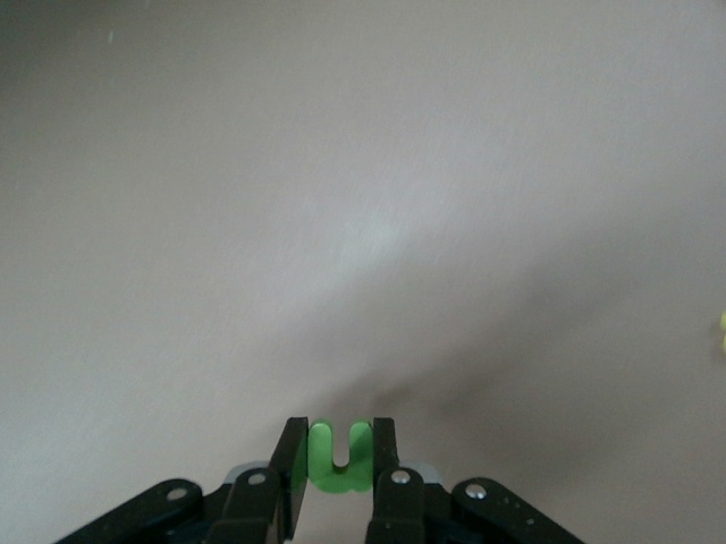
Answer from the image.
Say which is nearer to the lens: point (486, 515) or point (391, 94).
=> Point (486, 515)
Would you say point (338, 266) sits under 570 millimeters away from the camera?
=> Yes
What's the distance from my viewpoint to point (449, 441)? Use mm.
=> Approx. 234 millimeters
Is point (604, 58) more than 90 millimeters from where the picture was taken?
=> Yes
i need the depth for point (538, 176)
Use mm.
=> Approx. 228 millimeters
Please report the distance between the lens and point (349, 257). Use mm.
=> Approx. 238 millimeters
